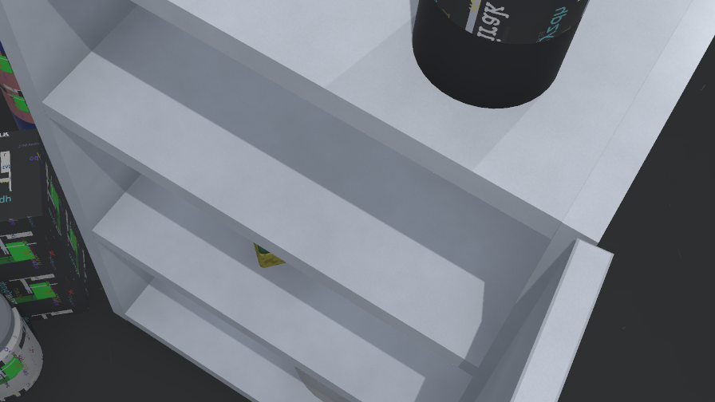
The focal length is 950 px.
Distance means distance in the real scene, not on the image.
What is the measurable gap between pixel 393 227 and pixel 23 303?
420mm

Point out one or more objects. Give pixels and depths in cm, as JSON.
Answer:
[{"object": "box", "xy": [37, 234], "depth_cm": 70.4}]

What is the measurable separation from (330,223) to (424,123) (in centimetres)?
17.2

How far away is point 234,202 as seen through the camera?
1.712 ft

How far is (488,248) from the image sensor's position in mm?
520

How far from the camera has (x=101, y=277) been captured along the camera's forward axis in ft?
2.54

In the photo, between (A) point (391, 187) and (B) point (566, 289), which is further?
(A) point (391, 187)

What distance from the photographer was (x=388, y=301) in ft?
1.64

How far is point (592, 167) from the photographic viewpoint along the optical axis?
35.4cm

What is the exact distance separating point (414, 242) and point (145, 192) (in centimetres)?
26.8

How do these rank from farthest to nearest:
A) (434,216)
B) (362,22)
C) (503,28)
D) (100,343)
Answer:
(100,343) → (434,216) → (362,22) → (503,28)

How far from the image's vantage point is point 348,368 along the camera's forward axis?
65.3cm

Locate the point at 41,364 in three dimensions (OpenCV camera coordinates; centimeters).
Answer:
(-27.1, 14.1, 81.4)

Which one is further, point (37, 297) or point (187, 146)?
point (37, 297)

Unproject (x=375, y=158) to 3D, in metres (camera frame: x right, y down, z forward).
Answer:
(0.010, -0.024, 0.542)

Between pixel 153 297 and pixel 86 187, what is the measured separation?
21.8 centimetres

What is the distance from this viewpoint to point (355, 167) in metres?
0.54

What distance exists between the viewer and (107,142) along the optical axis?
53.4 centimetres
